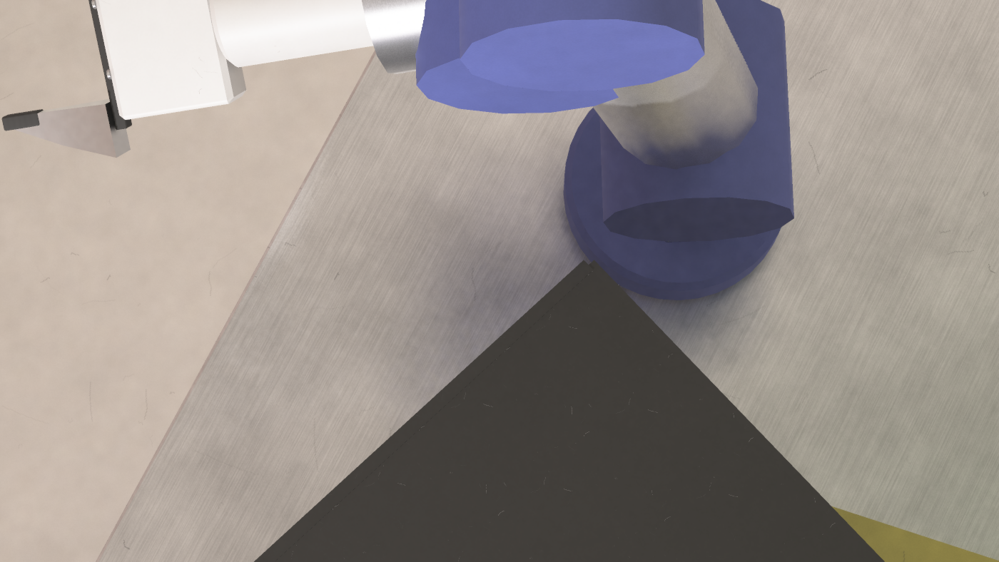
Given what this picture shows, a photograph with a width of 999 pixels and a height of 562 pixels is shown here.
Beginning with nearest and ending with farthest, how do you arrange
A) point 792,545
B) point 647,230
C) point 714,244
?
point 792,545 → point 647,230 → point 714,244

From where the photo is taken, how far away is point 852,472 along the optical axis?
147.9 centimetres

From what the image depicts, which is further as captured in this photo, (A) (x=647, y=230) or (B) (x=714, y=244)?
(B) (x=714, y=244)

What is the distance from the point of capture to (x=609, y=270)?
148.1cm

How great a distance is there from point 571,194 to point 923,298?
0.725 feet

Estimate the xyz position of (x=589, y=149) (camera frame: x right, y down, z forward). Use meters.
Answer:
(0.053, -0.078, 1.484)

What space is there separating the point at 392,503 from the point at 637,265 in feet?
1.306

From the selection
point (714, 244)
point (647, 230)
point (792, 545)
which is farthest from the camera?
point (714, 244)

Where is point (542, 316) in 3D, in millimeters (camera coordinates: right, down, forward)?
(19, 16, 1126)

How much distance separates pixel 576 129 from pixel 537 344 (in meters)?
0.418

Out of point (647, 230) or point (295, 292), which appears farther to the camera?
point (295, 292)

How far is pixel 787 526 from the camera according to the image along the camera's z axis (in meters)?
1.107

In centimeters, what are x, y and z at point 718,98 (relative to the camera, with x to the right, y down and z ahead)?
(10.8, -9.0, 123.0)

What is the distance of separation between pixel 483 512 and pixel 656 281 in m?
0.388

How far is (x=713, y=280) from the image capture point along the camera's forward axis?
1.469 meters

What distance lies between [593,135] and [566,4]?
484 millimetres

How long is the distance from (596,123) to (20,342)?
79.4 centimetres

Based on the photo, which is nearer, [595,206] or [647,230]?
[647,230]

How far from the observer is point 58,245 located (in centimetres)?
213.4

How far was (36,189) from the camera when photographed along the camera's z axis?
2144mm

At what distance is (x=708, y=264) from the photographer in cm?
147.0

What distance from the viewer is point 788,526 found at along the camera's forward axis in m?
1.107

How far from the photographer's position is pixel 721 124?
126.1 centimetres
